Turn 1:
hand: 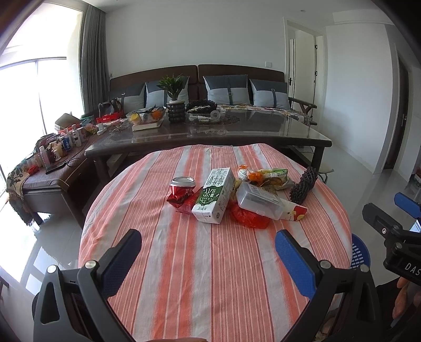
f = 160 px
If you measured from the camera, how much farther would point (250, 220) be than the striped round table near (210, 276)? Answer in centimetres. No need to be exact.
7 centimetres.
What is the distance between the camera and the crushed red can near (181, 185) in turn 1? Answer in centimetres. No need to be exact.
33 centimetres.
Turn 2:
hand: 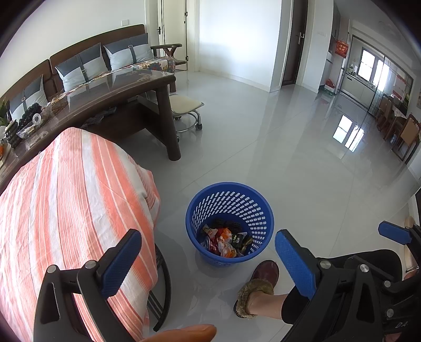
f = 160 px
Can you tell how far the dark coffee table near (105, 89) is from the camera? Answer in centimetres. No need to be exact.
53 centimetres.
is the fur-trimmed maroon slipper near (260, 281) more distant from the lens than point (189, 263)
No.
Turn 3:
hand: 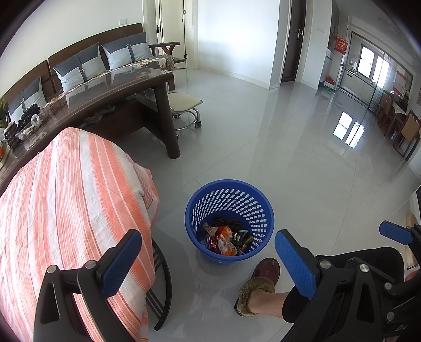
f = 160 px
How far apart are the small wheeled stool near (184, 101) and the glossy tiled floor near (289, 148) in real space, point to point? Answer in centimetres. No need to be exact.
78 centimetres.
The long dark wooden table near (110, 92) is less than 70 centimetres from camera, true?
Yes.
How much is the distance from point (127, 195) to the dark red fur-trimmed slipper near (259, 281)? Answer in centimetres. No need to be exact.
48 centimetres.
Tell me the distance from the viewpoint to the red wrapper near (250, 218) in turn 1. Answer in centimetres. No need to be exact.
29 centimetres.
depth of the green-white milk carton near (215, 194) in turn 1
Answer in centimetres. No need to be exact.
30 centimetres.
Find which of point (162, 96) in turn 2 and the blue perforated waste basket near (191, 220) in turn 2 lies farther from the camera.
Point (162, 96) in turn 2.
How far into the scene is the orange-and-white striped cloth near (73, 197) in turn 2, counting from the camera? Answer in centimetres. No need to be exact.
21 centimetres.
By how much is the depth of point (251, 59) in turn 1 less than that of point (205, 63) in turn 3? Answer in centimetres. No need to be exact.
41 centimetres.
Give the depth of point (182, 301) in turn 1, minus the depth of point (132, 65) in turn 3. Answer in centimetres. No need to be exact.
-101 centimetres.
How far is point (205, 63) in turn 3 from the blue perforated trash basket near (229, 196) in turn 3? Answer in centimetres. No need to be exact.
261 centimetres.
